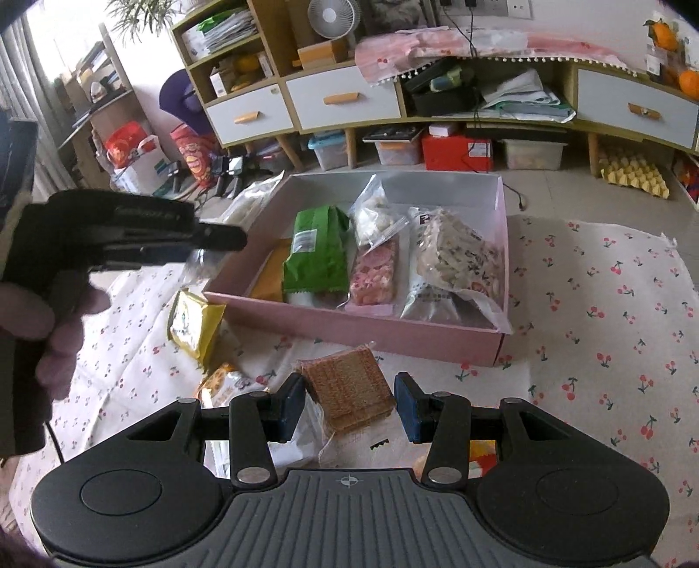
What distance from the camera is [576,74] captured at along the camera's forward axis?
0.567m

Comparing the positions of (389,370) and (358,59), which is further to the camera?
(358,59)

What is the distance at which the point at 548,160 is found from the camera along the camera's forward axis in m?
0.849

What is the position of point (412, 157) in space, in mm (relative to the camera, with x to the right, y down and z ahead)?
(213, -497, 1035)

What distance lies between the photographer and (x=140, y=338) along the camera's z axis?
333mm

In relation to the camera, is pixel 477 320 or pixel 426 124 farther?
pixel 426 124

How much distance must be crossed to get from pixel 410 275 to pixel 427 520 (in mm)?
230

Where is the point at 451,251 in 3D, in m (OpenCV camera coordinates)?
(0.071, -0.035, 0.219)

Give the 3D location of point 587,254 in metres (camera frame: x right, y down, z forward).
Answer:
(0.233, -0.047, 0.257)

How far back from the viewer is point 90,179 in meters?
1.695

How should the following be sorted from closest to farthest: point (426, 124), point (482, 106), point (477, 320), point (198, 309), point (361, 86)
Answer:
point (477, 320)
point (198, 309)
point (482, 106)
point (361, 86)
point (426, 124)

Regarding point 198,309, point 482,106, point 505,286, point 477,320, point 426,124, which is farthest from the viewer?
point 426,124

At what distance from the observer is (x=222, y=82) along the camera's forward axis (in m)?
0.965

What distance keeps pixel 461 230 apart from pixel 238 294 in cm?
21.6

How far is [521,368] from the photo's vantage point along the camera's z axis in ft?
0.687

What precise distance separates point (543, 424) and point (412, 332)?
145 millimetres

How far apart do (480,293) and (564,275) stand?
12.7cm

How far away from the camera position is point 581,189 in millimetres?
786

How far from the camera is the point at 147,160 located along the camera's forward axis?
4.571ft

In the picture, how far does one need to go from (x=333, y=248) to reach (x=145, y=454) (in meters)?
0.233

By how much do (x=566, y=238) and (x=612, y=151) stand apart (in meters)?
1.015

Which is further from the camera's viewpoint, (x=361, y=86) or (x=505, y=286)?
(x=361, y=86)

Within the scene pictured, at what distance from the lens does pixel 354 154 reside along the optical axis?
3.627ft
